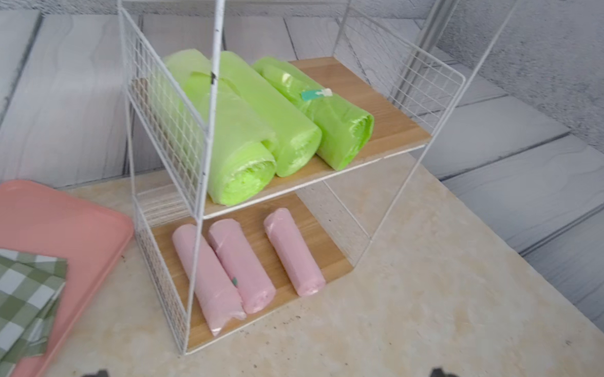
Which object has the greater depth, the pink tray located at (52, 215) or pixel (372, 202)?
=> It would be pixel (372, 202).
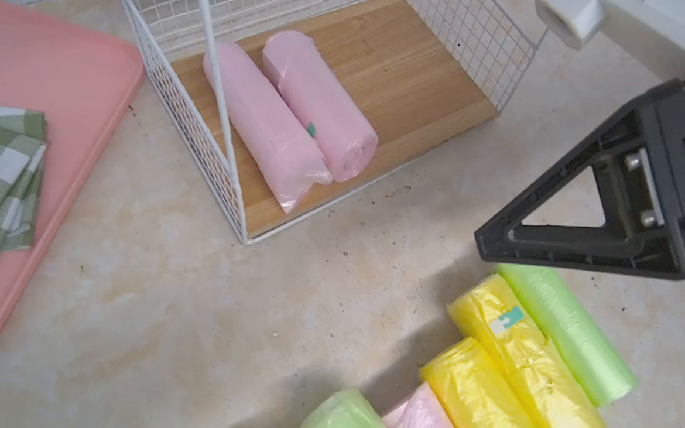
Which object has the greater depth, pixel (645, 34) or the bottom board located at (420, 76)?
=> It would be the bottom board located at (420, 76).
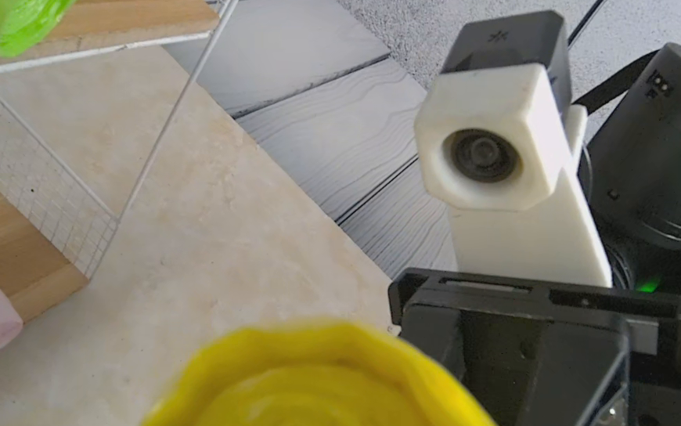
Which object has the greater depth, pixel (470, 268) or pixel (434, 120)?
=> It would be pixel (470, 268).
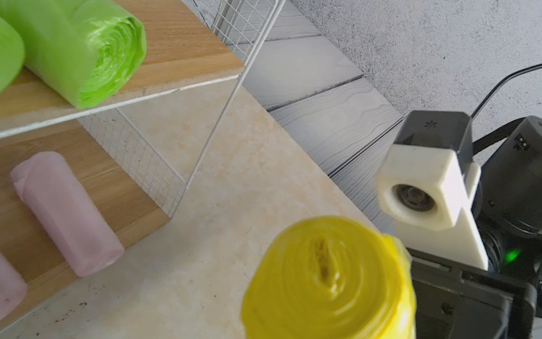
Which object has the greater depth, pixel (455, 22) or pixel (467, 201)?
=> It would be pixel (455, 22).
